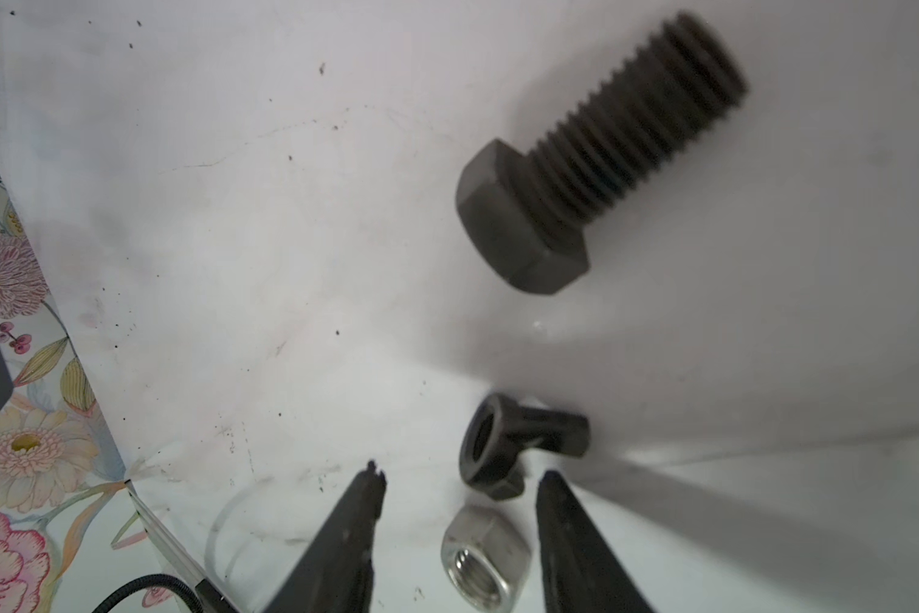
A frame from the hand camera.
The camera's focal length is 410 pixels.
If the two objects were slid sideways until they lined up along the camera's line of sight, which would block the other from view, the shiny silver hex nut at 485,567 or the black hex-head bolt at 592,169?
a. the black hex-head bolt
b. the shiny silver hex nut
a
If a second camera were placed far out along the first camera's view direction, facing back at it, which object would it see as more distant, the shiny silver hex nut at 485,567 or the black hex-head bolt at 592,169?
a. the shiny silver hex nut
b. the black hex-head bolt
b
